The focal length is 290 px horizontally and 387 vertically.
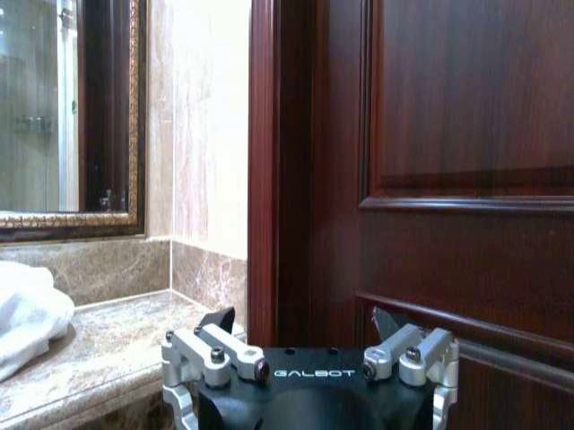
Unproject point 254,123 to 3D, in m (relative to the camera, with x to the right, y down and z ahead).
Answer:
(-0.071, -0.146, 0.584)

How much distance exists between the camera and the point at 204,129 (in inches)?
30.15

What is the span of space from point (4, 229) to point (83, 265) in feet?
0.505

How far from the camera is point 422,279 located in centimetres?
47.7

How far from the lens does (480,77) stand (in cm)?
41.7

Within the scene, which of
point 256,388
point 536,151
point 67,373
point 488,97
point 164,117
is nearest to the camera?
point 256,388

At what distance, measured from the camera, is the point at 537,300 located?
0.377m

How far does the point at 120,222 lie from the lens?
2.489 feet

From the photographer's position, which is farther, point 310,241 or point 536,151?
point 310,241

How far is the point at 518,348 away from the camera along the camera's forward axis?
0.391 meters

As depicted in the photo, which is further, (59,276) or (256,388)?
(59,276)

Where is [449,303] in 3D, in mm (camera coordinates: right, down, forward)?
(250, 98, 450)

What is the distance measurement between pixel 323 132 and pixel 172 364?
0.519 m

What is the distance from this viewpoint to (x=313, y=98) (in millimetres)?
625

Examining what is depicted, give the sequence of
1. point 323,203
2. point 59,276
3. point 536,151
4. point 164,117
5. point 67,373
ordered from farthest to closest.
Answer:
point 164,117 → point 59,276 → point 323,203 → point 67,373 → point 536,151

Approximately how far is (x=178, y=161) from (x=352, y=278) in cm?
58.5

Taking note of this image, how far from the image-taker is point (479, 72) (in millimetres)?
417

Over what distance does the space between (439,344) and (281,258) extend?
1.467ft

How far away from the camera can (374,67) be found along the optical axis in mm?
530

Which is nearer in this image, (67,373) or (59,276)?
(67,373)

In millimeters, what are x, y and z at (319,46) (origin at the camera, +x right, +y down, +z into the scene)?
(64, -276, 613)

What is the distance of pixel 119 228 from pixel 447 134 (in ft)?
2.519

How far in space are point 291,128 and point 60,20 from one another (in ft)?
7.236
